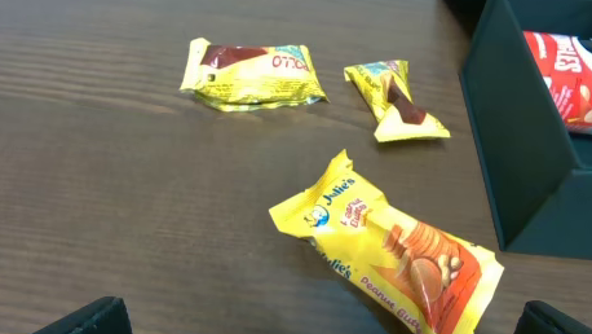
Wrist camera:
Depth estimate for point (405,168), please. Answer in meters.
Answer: 0.288 m
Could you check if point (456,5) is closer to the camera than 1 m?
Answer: yep
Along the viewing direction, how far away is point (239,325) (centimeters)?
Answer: 21.4 cm
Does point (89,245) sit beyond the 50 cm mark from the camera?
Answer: nope
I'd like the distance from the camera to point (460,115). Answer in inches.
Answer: 12.9 in
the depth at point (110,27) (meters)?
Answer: 0.389 m
